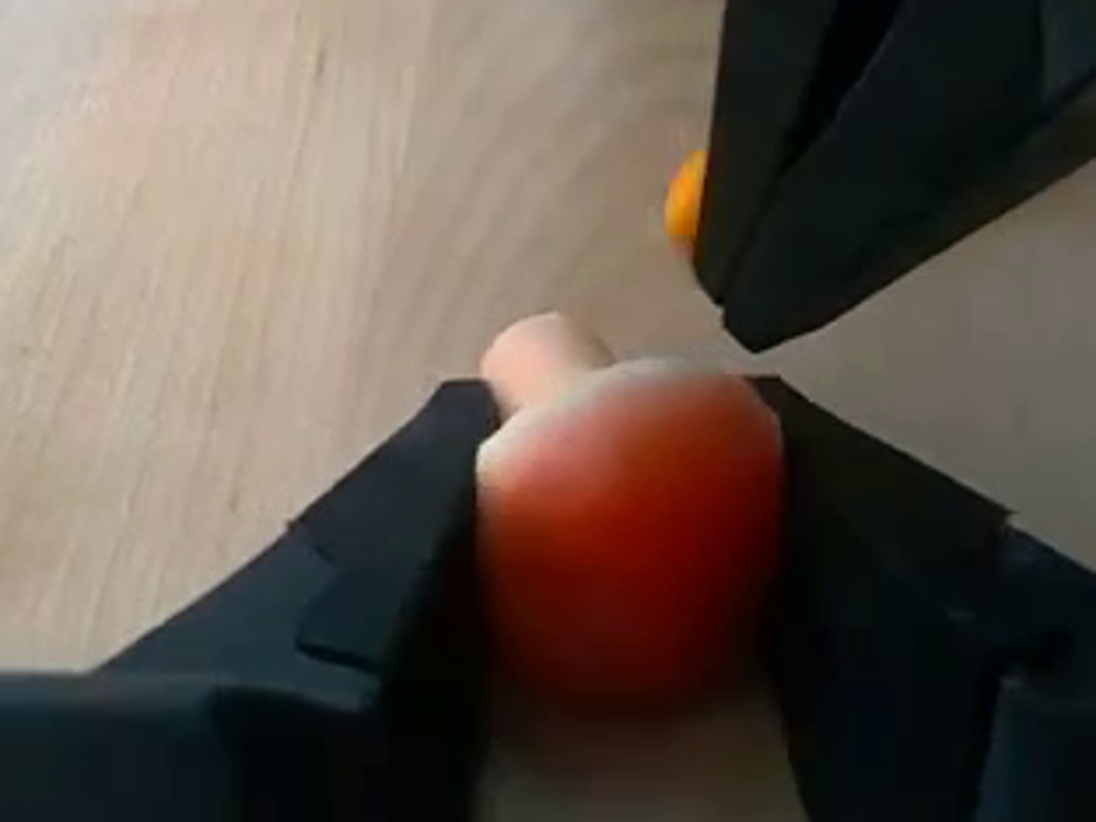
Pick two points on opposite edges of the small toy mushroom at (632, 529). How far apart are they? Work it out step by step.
Physical size ≈ 2.8 cm
Endpoints: (632, 362), (632, 711)
Size in the image = 711 − 362 = 349 px
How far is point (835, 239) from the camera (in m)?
0.081
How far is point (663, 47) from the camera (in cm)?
14.6
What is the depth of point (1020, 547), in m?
0.072
